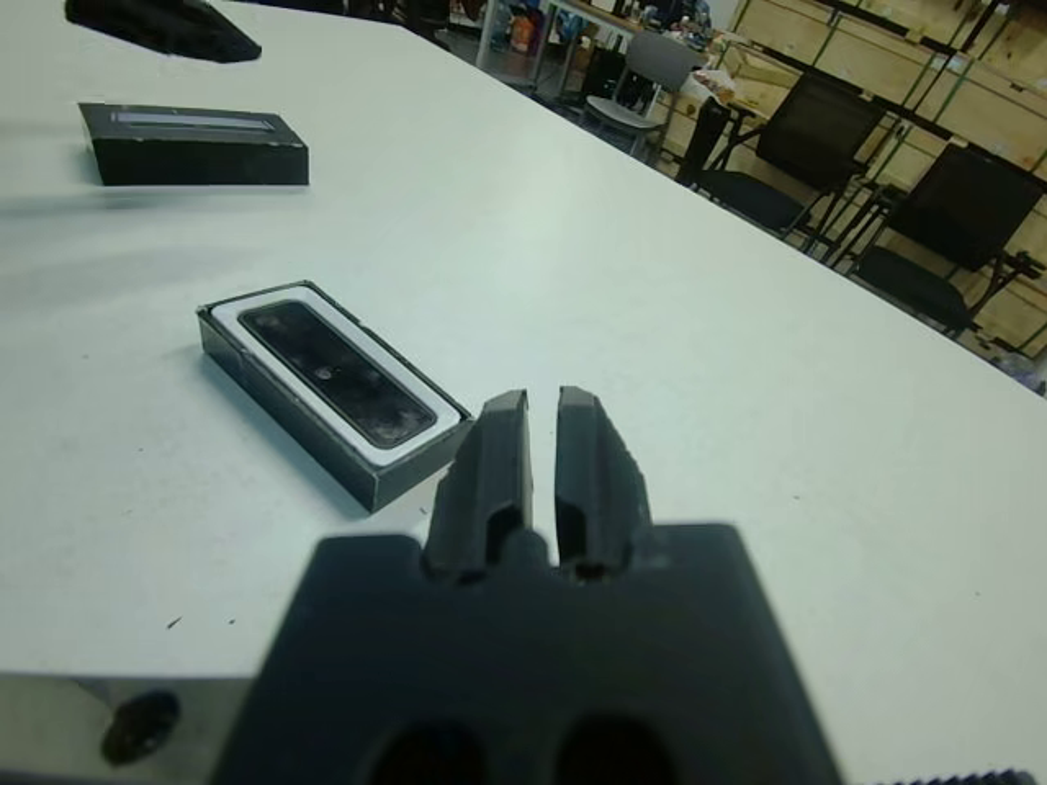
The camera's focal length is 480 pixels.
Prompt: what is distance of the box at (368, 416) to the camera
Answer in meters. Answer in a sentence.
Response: The camera is separated from the box at (368, 416) by 0.176 meters.

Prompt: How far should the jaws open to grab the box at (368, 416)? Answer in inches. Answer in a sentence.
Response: The true width of the box at (368, 416) is 2.1 inches.

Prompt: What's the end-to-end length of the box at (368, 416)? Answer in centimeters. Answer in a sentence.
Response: The actual length of the box at (368, 416) is close to 10.7 centimeters.

